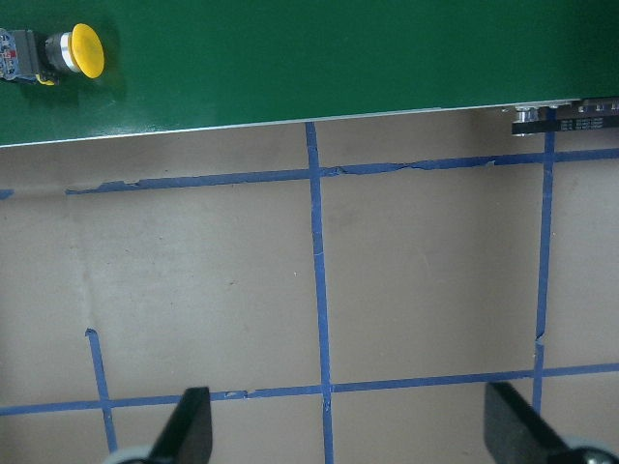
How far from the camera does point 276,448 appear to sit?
1.684 feet

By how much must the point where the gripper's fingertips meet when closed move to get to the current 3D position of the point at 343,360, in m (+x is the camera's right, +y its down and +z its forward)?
(0.024, 0.083, 0.333)

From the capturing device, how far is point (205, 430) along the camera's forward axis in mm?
137

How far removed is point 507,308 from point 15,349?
53.0cm

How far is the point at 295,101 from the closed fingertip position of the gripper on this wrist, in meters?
0.263

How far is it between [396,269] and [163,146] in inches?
10.47

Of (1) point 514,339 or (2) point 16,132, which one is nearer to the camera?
(2) point 16,132

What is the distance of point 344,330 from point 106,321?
0.253 metres

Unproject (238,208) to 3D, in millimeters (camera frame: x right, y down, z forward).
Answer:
(-74, -24, 456)

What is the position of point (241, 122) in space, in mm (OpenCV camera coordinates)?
(-57, -89, 366)

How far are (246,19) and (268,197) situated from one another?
167 mm

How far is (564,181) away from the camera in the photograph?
45.8cm

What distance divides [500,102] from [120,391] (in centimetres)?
47.8

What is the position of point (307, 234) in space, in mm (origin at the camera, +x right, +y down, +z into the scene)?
(-5, 2, 463)

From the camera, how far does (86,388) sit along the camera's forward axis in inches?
19.38

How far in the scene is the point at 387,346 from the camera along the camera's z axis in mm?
491

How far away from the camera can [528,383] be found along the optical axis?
0.504 metres

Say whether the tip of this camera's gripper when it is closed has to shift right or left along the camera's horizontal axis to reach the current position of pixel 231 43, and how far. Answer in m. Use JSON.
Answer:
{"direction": "left", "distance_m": 0.075}

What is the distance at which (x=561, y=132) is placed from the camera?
0.446 meters

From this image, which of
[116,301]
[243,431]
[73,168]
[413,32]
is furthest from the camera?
[243,431]

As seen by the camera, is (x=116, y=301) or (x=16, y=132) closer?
(x=16, y=132)

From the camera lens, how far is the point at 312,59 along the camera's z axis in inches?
14.14

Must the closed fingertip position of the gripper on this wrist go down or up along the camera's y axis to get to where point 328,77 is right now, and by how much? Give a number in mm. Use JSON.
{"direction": "up", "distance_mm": 182}

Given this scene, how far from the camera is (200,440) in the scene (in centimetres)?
13.2

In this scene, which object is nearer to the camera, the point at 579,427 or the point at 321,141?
the point at 321,141

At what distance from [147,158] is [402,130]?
0.253m

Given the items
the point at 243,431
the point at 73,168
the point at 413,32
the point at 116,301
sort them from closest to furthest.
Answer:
the point at 413,32 → the point at 73,168 → the point at 116,301 → the point at 243,431
